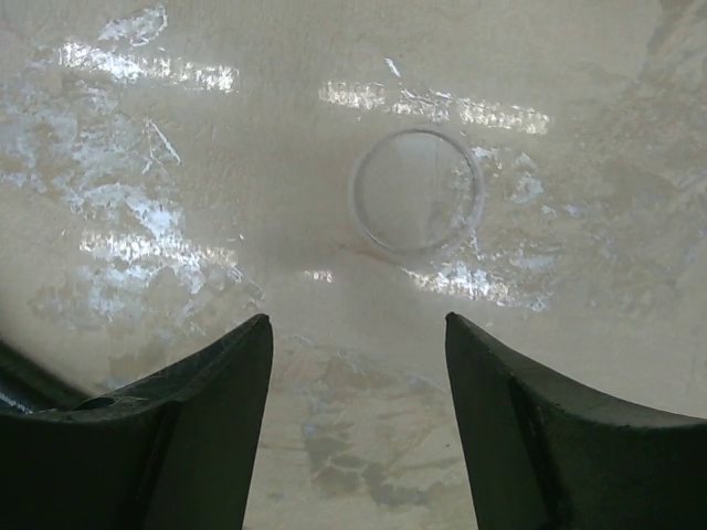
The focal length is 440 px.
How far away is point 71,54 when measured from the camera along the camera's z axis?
0.648 feet

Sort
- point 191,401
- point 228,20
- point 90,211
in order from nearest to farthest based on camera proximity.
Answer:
point 191,401
point 228,20
point 90,211

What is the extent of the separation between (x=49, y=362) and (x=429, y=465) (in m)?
0.228

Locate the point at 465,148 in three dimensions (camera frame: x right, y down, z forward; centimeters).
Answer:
(5.0, -6.0, 21.1)

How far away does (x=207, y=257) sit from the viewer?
0.739ft

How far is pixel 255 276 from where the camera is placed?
22.8cm

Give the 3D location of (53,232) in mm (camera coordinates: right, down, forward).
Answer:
(-159, -20, 221)

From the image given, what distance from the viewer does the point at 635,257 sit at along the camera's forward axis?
0.227 metres

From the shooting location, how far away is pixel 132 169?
0.696 feet

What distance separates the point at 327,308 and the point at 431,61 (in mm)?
132

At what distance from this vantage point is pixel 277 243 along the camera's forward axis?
0.223 metres

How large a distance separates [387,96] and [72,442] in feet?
0.628

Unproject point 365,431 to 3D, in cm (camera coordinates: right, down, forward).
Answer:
(0.2, 9.4, 25.6)

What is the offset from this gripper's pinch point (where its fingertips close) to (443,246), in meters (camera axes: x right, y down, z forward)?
(0.043, -0.031, 0.075)

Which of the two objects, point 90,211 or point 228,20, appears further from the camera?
point 90,211

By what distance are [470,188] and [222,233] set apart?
127mm

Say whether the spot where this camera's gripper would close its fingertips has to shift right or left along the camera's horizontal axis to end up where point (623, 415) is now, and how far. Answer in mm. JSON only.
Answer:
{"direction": "right", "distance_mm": 40}

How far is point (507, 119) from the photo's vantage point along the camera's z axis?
0.680 feet

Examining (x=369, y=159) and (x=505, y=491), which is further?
(x=369, y=159)

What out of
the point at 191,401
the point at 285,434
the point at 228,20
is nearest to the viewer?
the point at 191,401

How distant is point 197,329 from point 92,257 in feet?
0.213

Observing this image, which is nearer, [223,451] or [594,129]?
[223,451]

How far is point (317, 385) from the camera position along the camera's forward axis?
0.811 ft

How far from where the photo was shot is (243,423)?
0.112 meters

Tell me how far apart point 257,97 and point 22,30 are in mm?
108

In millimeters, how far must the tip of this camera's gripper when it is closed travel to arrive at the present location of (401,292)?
85

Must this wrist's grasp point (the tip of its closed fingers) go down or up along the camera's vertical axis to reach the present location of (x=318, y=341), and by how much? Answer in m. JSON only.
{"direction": "down", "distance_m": 0.021}
